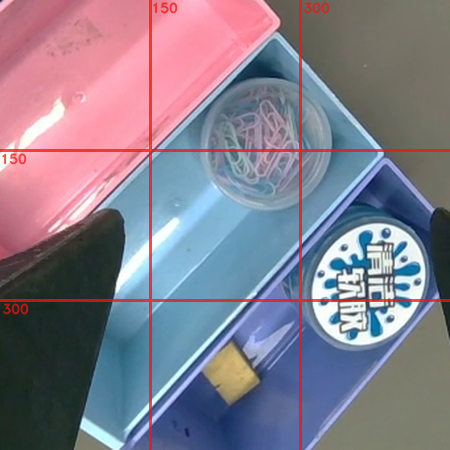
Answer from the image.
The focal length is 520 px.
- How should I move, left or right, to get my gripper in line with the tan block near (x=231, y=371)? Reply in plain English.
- Relative to my fingers, the tan block near (x=231, y=371) is on my left.
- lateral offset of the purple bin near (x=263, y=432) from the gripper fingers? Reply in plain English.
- The horizontal offset in the image from the tool tip to the purple bin near (x=263, y=432) is 10 millimetres left.
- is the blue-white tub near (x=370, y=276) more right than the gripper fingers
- Yes
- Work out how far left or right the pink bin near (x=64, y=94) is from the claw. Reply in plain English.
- The horizontal offset in the image from the tool tip to the pink bin near (x=64, y=94) is 105 millimetres left.
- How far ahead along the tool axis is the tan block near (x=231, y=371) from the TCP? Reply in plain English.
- The axial distance from the jaws to the tan block near (x=231, y=371) is 9 millimetres.
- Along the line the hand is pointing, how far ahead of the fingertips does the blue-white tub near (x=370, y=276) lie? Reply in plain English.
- For the fingertips to be even with the blue-white tub near (x=370, y=276), the arm must advance 27 millimetres.
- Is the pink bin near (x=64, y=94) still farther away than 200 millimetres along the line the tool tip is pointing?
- No
